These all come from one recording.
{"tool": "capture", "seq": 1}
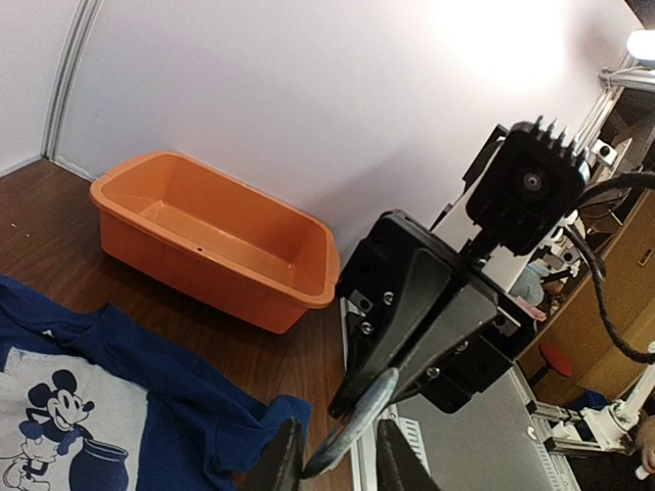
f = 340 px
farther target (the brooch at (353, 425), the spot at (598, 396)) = the spot at (598, 396)
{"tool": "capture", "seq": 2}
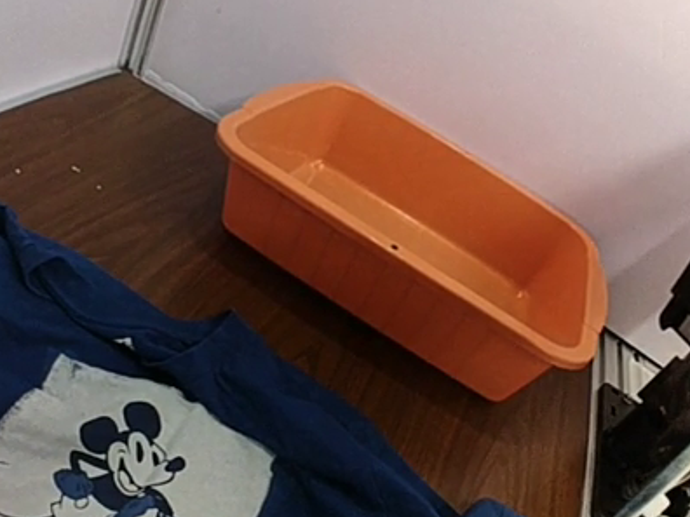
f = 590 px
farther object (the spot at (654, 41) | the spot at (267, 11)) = the spot at (267, 11)
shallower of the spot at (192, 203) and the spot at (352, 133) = the spot at (192, 203)
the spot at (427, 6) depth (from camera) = 24.7 in
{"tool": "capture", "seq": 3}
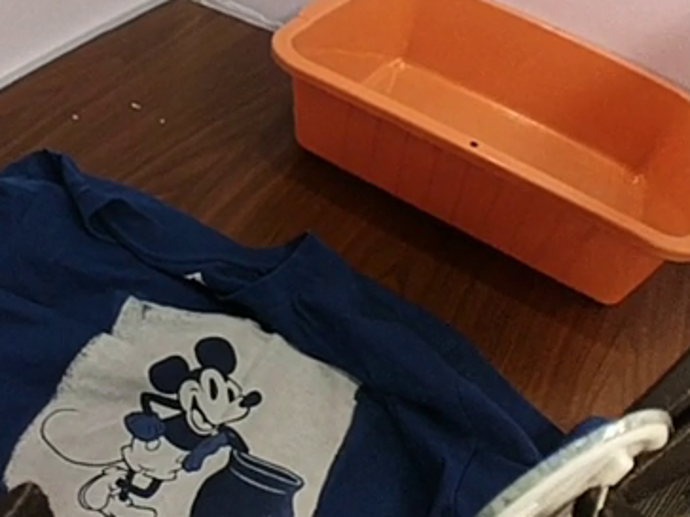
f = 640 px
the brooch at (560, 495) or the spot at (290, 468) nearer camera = the brooch at (560, 495)
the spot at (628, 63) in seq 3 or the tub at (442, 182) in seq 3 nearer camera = the tub at (442, 182) in seq 3
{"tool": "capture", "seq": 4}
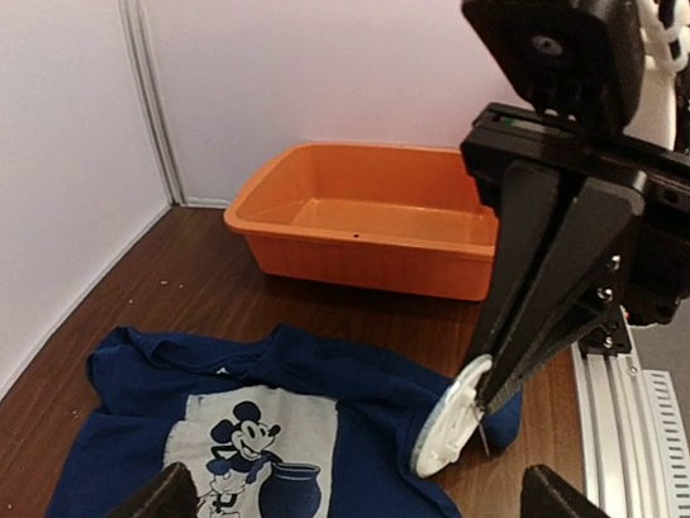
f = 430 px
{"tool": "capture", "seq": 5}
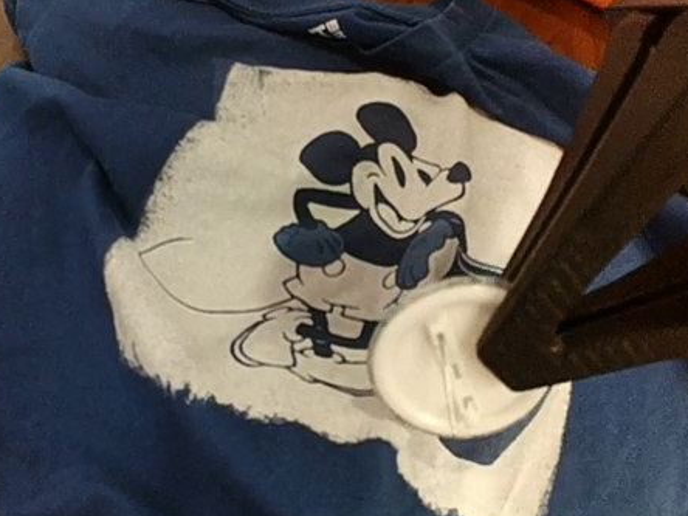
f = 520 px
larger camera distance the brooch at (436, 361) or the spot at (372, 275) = the spot at (372, 275)
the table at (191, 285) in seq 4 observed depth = 23.6 in
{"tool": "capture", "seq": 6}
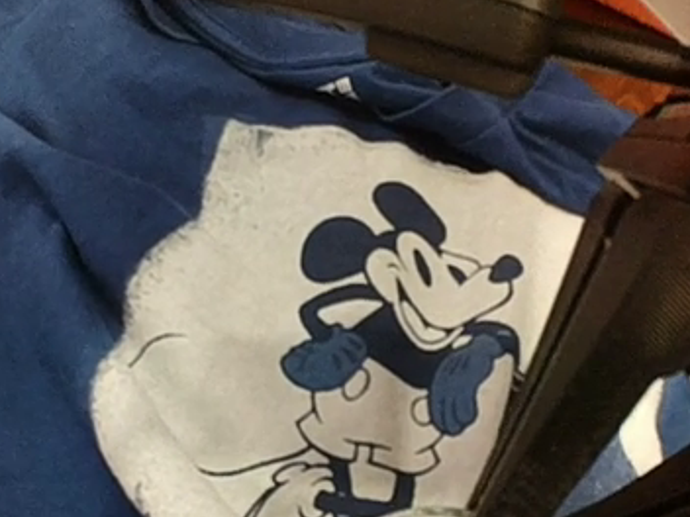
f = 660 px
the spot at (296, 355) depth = 7.0 in
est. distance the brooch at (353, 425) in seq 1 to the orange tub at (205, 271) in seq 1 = 15.4 in
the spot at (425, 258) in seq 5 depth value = 7.1 in
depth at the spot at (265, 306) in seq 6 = 7.5 in
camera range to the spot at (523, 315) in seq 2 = 25.4 in
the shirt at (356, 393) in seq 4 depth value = 15.8 in
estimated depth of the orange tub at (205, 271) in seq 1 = 16.9 in
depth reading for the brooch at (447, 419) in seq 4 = 4.4 in
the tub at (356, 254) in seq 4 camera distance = 19.7 in
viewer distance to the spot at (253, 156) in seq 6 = 9.2 in
